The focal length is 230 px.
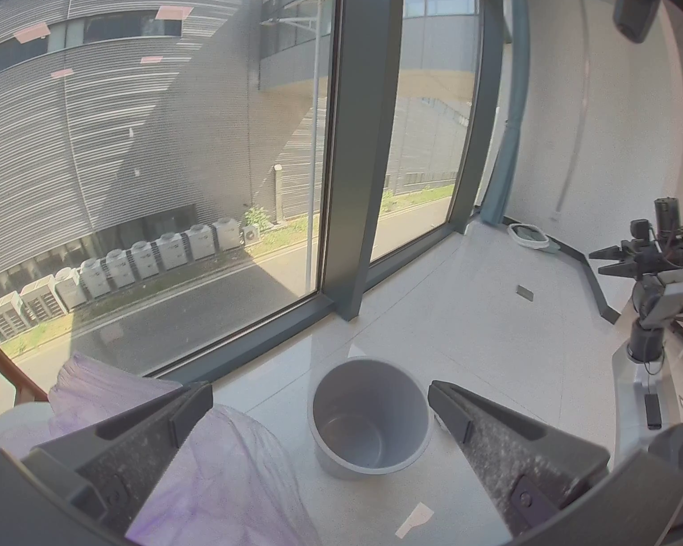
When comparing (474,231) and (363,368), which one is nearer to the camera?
(363,368)

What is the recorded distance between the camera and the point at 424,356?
764mm

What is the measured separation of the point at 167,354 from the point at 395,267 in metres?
1.037

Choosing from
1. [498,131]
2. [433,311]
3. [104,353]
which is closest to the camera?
[104,353]

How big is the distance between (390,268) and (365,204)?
1.899ft

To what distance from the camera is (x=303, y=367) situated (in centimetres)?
67.5

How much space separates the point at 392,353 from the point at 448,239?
1192 mm

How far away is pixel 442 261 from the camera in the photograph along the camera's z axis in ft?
4.451

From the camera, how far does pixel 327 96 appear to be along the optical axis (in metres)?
0.546

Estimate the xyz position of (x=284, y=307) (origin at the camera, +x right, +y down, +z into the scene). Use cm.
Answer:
(-20.1, 12.3, 81.0)

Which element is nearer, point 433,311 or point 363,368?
point 363,368

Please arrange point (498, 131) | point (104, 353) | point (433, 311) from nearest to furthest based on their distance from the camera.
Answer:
point (104, 353) → point (433, 311) → point (498, 131)

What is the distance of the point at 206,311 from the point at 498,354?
1037 mm

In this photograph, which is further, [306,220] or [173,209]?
[306,220]

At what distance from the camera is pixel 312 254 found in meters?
0.807

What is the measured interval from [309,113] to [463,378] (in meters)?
0.927

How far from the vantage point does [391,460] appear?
426 millimetres

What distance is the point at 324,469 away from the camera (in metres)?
0.434

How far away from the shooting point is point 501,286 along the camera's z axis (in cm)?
121.1

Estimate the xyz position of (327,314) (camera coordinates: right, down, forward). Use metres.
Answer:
(-0.051, 0.155, 0.867)

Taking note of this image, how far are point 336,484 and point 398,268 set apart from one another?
98.6 centimetres

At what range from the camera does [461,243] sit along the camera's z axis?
161.7cm

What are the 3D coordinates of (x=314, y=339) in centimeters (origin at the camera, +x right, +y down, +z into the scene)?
(-8.9, 22.8, 77.2)
